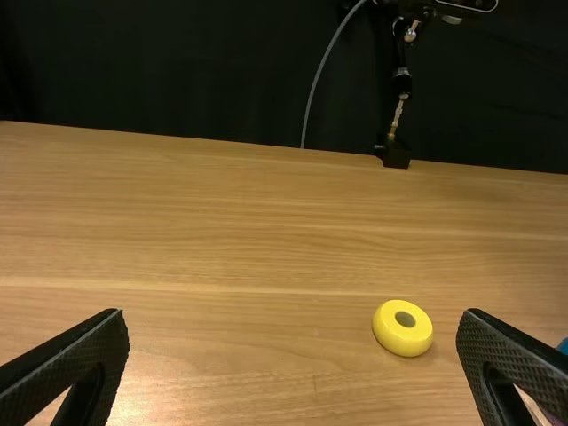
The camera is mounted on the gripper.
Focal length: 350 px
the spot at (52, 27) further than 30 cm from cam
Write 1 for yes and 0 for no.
1
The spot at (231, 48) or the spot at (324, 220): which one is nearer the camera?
spot at (324, 220)
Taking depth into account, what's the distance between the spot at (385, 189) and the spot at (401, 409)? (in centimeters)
34.4
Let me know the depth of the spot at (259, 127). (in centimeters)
65.1
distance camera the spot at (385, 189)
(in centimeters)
52.7
